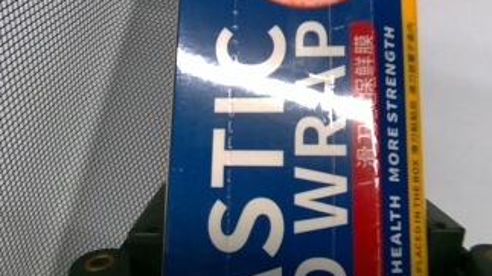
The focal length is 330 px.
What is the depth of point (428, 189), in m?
0.217
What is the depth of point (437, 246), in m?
0.072
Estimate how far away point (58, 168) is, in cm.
24.6
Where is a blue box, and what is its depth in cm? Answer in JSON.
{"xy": [274, 180], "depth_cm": 6.7}
